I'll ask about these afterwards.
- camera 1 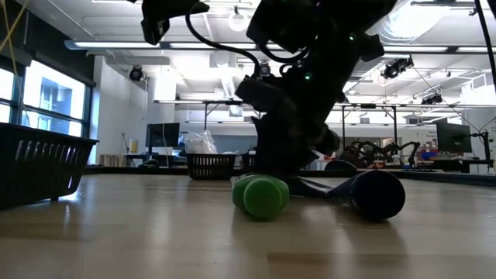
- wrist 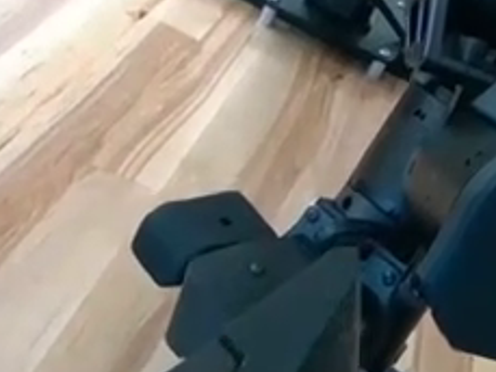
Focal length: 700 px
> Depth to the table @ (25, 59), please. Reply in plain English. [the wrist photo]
The camera sees the table @ (25, 59) at a depth of 20.1 in.
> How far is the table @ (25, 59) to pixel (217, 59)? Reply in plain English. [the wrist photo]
The direct distance between the table @ (25, 59) and pixel (217, 59) works out to 5.6 in.
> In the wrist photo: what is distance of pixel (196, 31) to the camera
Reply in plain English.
The range from the camera to pixel (196, 31) is 23.6 in.
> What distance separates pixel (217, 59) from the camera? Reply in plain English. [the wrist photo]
The depth of pixel (217, 59) is 22.8 in.
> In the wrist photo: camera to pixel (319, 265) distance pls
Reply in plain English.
From the lens, pixel (319, 265) is about 4.0 in away.
